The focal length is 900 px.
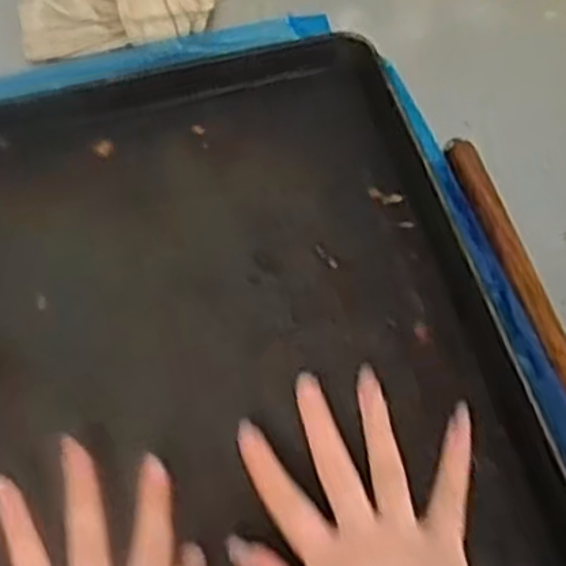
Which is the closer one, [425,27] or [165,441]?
[165,441]

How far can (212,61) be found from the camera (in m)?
0.668

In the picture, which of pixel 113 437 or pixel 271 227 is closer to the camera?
pixel 113 437

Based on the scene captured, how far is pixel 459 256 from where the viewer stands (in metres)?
0.601

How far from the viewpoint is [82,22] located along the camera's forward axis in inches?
27.32

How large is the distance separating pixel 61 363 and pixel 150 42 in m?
0.268

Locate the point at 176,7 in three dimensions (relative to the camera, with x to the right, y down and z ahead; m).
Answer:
(-0.083, -0.215, 0.680)

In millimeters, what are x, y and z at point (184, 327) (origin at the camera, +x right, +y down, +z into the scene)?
(-66, 29, 599)

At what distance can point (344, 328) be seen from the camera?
2.004ft

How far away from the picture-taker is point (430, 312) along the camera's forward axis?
1.991ft

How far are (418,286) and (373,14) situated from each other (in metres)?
0.270

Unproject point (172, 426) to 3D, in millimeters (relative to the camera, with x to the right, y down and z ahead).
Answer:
(-69, 88, 565)

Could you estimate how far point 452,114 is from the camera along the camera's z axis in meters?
0.698

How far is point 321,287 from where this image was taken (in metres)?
0.621

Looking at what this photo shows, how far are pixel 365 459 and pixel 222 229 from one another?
0.616 ft

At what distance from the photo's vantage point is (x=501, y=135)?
0.695 meters

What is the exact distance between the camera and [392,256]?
622 millimetres

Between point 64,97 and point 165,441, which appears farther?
point 64,97

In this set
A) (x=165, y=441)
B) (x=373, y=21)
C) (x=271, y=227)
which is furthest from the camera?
(x=373, y=21)

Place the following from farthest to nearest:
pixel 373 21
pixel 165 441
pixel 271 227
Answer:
pixel 373 21
pixel 271 227
pixel 165 441

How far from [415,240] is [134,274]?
0.632 feet

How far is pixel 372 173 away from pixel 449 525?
244 millimetres

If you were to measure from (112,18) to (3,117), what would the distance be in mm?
127
